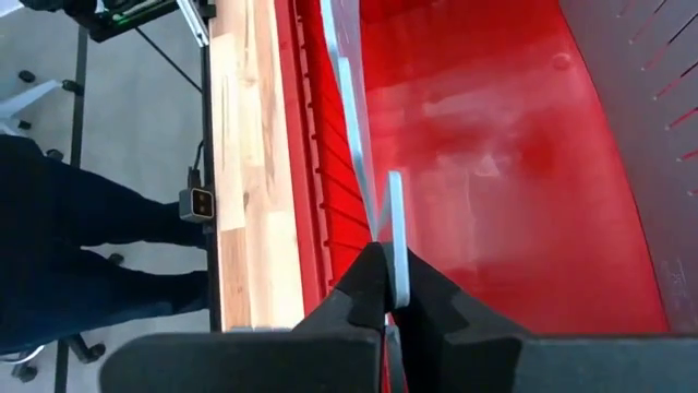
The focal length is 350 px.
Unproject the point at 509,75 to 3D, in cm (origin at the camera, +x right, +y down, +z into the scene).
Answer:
(20.2, -15.9, 46.2)

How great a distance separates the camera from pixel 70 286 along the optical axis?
746mm

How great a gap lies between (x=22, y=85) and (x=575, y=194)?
2792 millimetres

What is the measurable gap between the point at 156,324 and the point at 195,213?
3.728 feet

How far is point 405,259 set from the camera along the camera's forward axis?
8.0cm

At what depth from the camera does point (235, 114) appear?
60.7 centimetres

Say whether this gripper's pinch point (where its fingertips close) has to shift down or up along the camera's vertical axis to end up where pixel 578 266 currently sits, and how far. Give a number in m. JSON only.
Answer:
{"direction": "down", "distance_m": 0.060}

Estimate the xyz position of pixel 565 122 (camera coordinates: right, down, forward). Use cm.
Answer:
(25.7, -9.1, 43.1)

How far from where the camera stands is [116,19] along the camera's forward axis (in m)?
0.677

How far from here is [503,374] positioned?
40 millimetres

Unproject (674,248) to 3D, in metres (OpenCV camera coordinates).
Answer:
(0.320, 0.051, 0.352)

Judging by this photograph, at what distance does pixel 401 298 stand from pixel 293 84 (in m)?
0.260

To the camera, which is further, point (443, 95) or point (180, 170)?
point (180, 170)

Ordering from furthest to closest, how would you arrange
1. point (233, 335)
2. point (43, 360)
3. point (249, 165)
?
point (43, 360)
point (249, 165)
point (233, 335)

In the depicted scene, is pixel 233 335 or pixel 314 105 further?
pixel 314 105

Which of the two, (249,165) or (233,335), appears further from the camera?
(249,165)

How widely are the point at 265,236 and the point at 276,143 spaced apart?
149mm

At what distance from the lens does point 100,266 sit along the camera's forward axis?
83.7 cm

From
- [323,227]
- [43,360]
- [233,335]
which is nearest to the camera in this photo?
[233,335]

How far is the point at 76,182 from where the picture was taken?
0.827m

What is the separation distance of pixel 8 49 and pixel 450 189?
2.957 m

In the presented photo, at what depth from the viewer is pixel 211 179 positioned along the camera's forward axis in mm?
594

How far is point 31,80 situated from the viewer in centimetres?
199.9

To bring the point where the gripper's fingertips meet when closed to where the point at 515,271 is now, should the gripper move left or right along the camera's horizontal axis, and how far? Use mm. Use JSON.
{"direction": "right", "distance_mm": 177}

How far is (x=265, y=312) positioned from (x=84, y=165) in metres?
1.772

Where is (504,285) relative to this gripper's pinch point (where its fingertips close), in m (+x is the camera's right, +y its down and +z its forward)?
(0.165, 0.085, 0.306)

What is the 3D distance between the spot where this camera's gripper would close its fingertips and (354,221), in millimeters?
227
